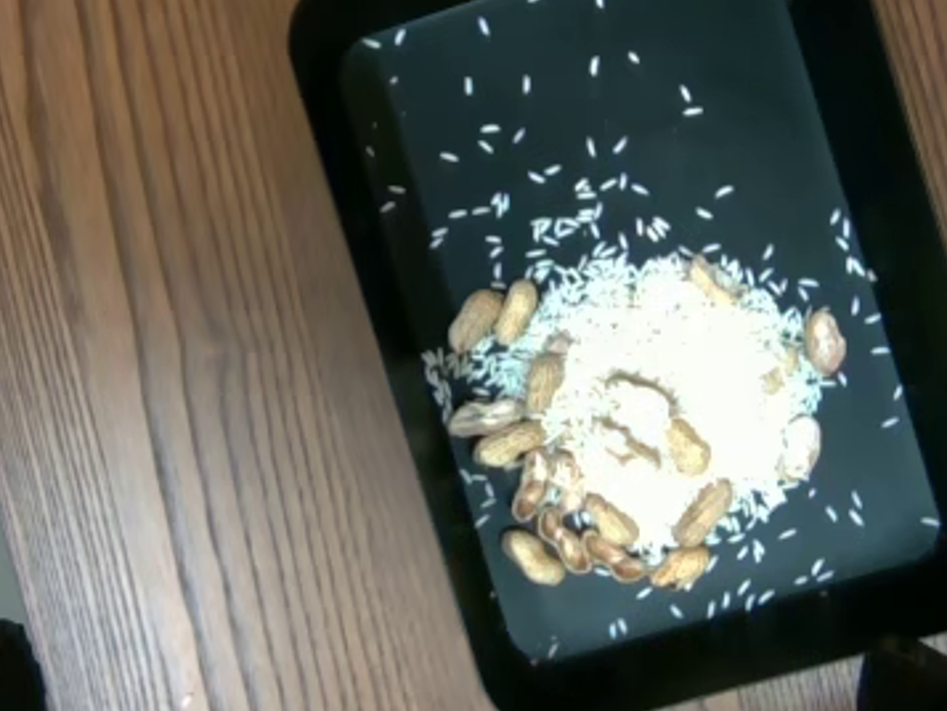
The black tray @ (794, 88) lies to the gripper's right.
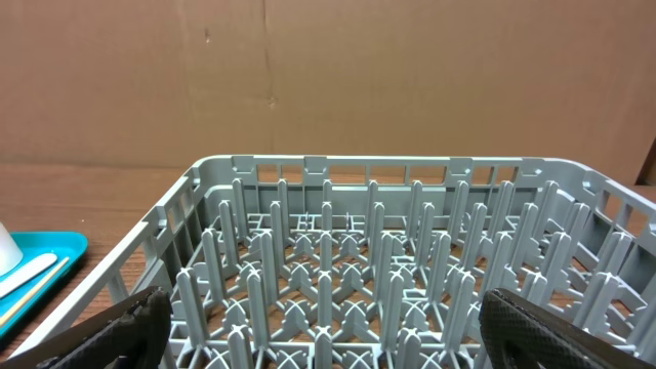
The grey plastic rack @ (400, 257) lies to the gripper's right.
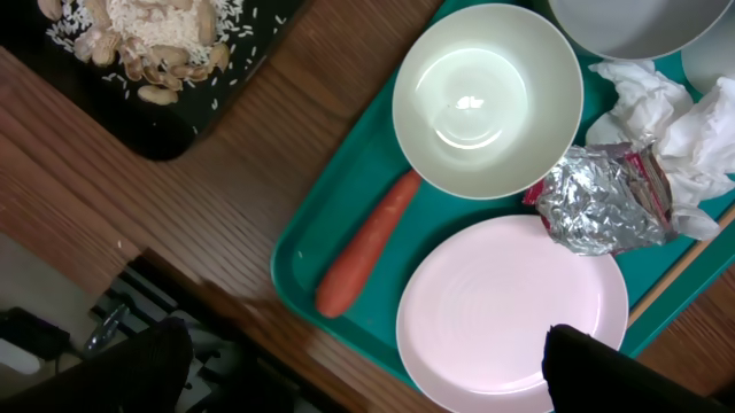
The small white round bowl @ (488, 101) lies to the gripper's right.
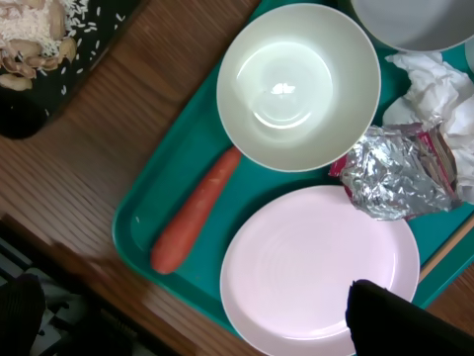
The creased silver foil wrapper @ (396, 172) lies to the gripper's right.
